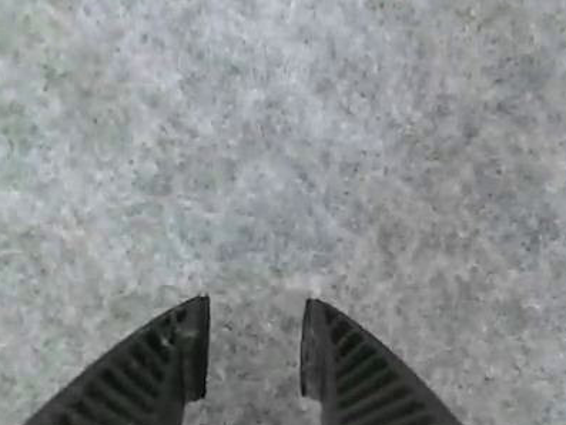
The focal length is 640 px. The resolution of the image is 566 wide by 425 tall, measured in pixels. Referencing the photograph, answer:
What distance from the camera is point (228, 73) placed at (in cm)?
15.4

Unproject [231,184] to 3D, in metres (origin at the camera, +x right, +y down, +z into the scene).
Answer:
(-0.012, -0.007, 0.152)

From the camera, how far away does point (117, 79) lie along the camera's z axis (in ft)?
0.486

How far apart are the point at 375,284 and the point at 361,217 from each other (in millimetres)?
17

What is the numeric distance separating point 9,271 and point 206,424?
5.6 cm

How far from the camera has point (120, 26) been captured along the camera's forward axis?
0.149m

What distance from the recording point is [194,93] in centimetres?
15.2

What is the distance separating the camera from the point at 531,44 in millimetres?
171

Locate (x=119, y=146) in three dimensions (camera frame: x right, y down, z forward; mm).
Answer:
(-38, -15, 147)

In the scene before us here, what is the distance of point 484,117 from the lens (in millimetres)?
167

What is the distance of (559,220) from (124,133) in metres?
0.113

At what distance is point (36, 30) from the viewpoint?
0.145m

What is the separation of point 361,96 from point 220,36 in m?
0.037

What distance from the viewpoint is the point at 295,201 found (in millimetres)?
155

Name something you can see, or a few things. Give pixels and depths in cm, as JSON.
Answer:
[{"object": "tabletop", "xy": [99, 89], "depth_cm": 14.7}]
